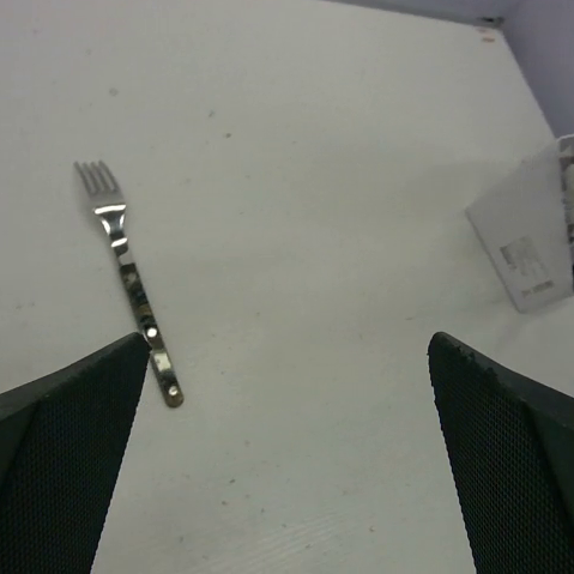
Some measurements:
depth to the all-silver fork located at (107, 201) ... 36.0 centimeters
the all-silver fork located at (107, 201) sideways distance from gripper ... Left by 14.6 centimeters
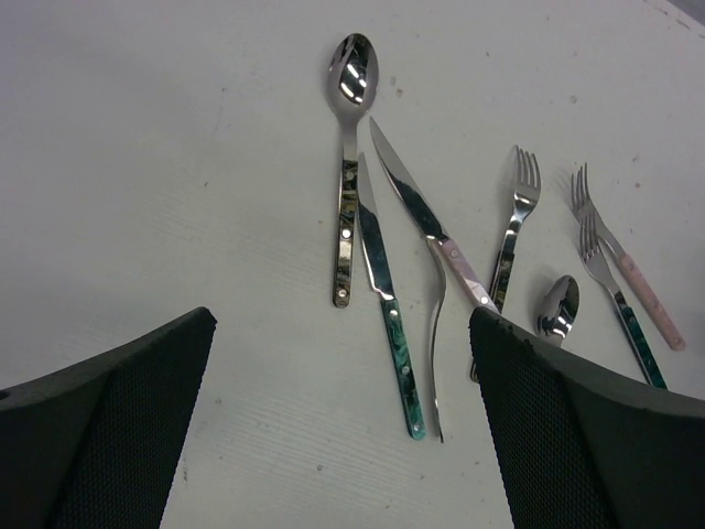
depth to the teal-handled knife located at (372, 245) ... 34.6 centimeters
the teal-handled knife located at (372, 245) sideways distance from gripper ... Right by 2.0 centimeters
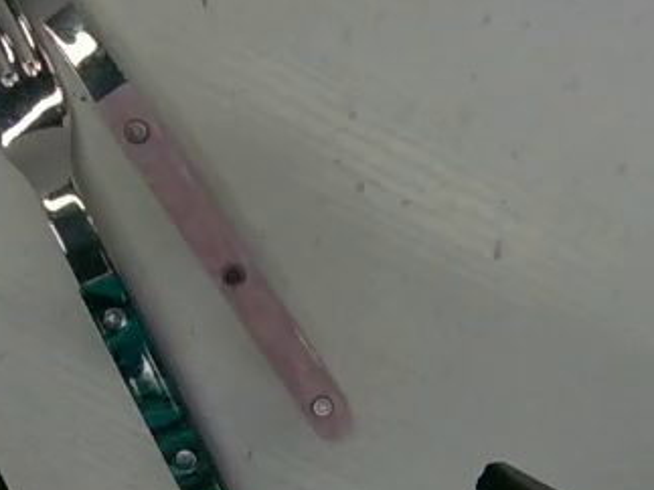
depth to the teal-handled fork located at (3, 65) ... 21.4 centimeters
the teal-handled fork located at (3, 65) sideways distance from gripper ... Left by 6.6 centimeters
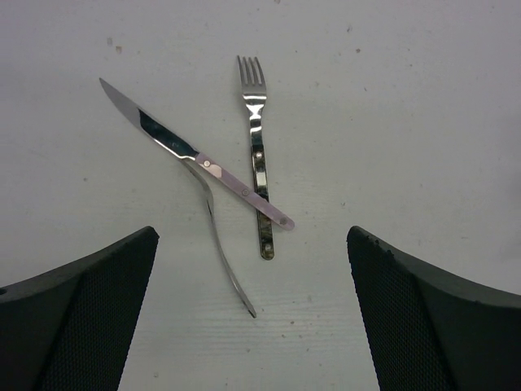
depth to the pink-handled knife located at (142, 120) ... 30.5 centimeters
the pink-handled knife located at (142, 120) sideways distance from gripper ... Left by 11.0 centimeters
